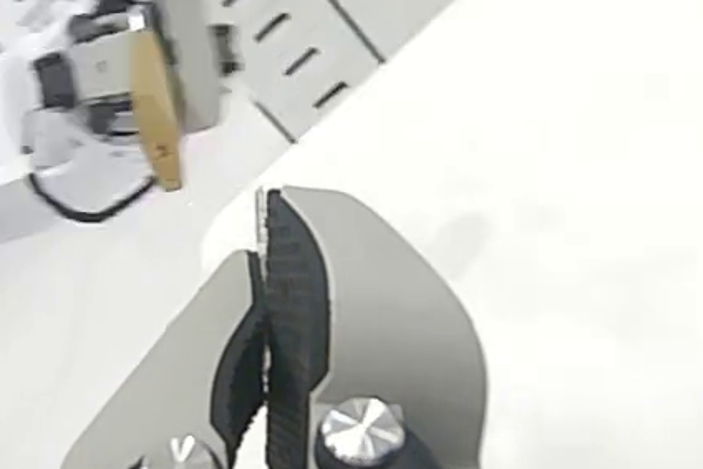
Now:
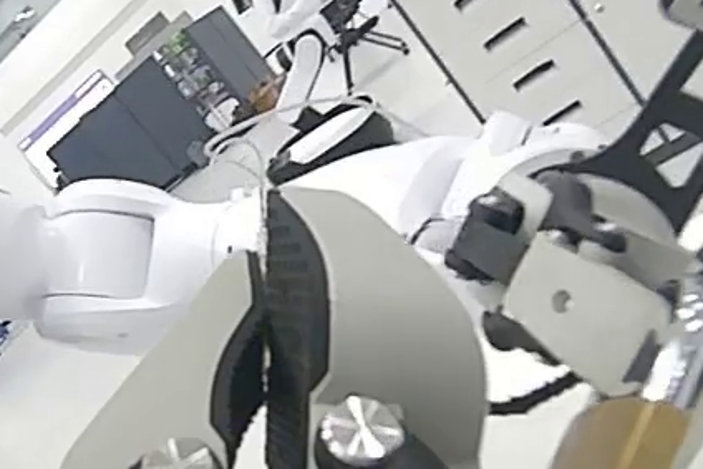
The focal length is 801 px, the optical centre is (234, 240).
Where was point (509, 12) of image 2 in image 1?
out of view
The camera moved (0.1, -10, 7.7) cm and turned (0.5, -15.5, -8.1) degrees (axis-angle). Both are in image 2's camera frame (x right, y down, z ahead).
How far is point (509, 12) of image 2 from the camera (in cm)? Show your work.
Same point in image 1: out of view, so can't triangulate
Estimated depth: about 215.1 cm
